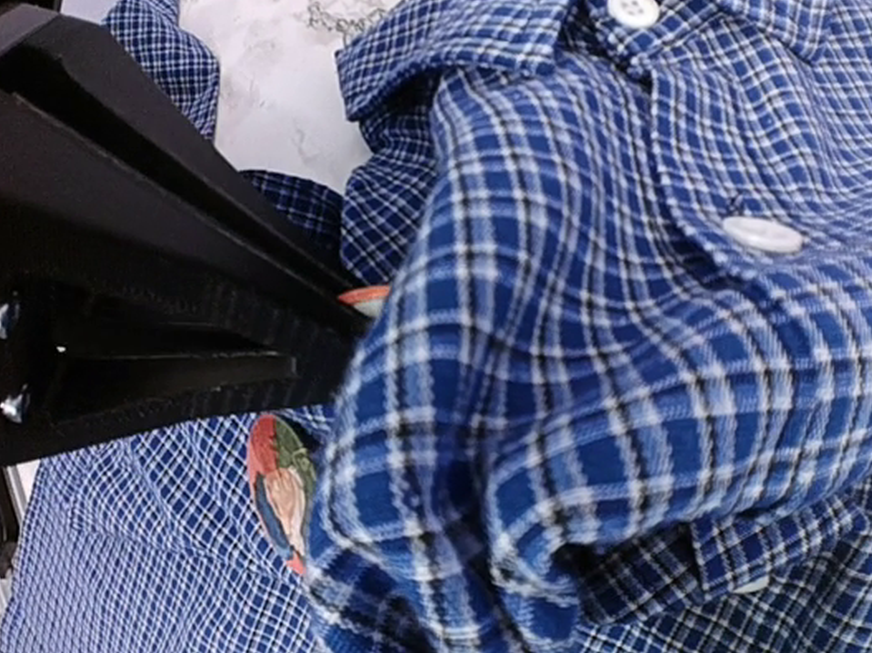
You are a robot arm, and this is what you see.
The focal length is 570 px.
Input: Is the strip of image to the left of the white button near column 631, row 5 wider than the strip to its right?
Output: Yes.
Input: Taking max over x of the image's centre point and the garment near column 616, row 415, which would be picked, the object or the centre?
Output: The object.
Input: Drag the white button near column 631, row 5 horizontally toward the nearest side edge of the frame. Which of its sides is at the back, right or left?
Output: Left.
